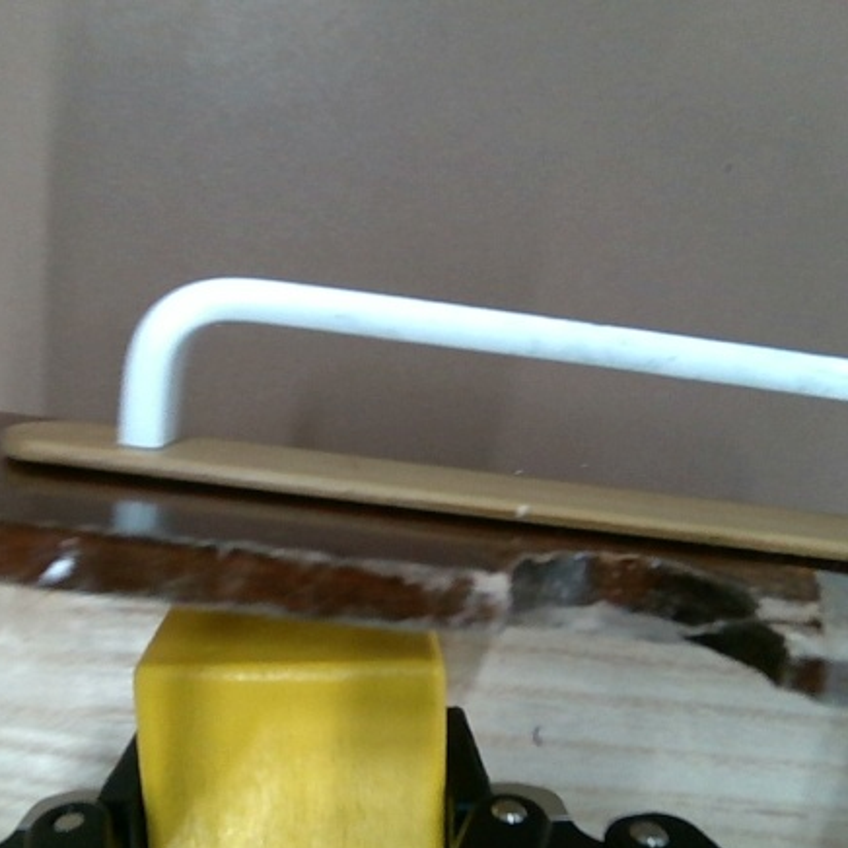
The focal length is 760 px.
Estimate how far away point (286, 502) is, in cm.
11.5
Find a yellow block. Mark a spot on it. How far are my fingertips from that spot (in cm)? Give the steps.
Where the fingertips would meet: at (305, 743), depth ~ 16.4 cm
Yellow block: at (288, 788), depth ~ 12.2 cm
Forward = object depth - fingertip depth = 12.2 - 16.4 = -4.2 cm
Right of the fingertips ~ 0.0 cm
Down from the fingertips ~ -0.8 cm
Distance = sqrt(forward**2 + right**2 + down**2) = sqrt((-4.2)**2 + 0.0**2 + (-0.8)**2) = 4.3 cm
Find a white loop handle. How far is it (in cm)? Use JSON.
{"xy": [545, 341], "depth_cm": 12.7}
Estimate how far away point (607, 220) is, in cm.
25.8
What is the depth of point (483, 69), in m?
0.245
